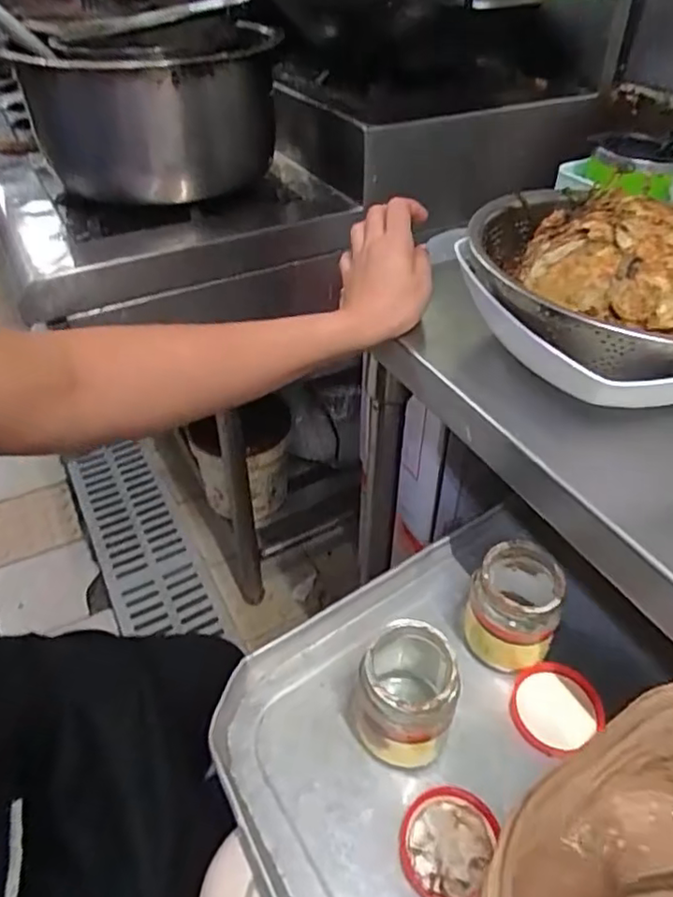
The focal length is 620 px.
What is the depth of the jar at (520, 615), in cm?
47.9
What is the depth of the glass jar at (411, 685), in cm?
43.2
